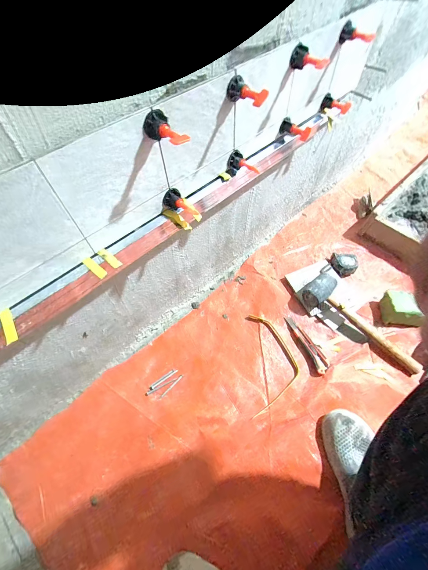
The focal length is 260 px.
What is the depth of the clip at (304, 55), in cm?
42.1
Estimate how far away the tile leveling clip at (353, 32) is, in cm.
47.3
